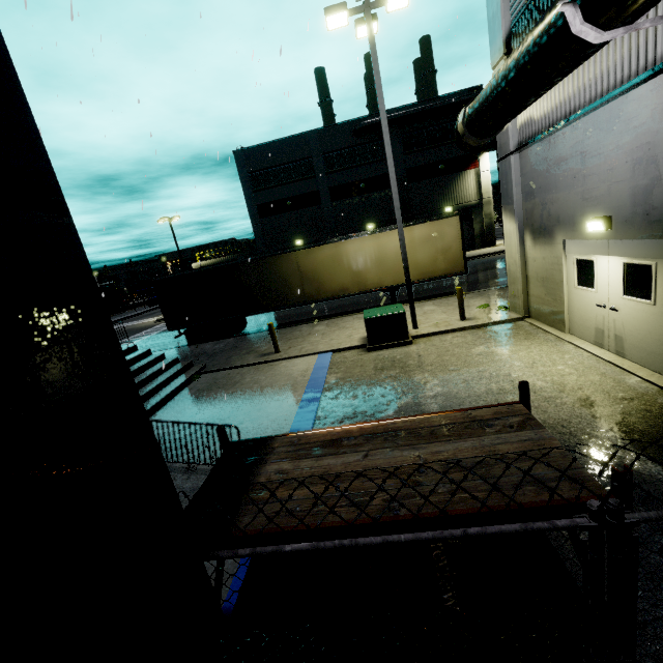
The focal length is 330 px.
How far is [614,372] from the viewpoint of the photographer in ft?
21.9

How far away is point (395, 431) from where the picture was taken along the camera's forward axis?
2564 mm

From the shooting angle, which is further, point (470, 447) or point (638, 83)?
point (638, 83)

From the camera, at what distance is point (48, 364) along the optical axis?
1.73 meters

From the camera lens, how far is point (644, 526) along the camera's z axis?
11.8ft

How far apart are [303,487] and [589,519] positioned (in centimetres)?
152

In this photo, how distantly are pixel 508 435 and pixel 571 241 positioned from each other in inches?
315

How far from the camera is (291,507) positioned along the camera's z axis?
202cm

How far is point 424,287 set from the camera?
21.3m

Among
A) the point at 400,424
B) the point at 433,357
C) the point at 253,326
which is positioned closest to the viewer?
the point at 400,424

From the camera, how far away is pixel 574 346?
8195 millimetres

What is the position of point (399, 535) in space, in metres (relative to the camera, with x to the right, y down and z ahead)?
(0.33, 0.99, 1.62)

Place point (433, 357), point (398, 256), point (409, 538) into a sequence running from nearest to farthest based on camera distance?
point (409, 538) → point (433, 357) → point (398, 256)

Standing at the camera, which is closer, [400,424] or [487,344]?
[400,424]

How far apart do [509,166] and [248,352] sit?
11135 millimetres

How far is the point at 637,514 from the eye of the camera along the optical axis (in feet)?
4.82

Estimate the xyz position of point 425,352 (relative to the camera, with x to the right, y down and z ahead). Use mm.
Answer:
(2797, 634, 9891)

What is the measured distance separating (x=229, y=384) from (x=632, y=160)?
10.9 meters

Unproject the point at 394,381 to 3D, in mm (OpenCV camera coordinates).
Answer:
(1589, 1274, 8406)

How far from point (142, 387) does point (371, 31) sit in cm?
1282

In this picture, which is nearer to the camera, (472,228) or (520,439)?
(520,439)

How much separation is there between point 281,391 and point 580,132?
9.15 meters

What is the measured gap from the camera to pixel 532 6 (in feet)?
25.6
